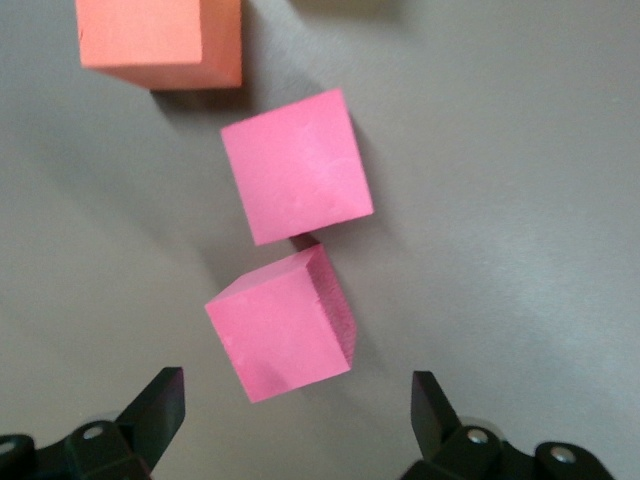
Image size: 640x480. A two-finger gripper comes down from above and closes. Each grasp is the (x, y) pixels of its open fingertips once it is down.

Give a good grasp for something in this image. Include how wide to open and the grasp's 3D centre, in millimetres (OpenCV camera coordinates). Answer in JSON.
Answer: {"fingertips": [[237, 192], [380, 147]], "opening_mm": 84, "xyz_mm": [-9, -40, 213]}

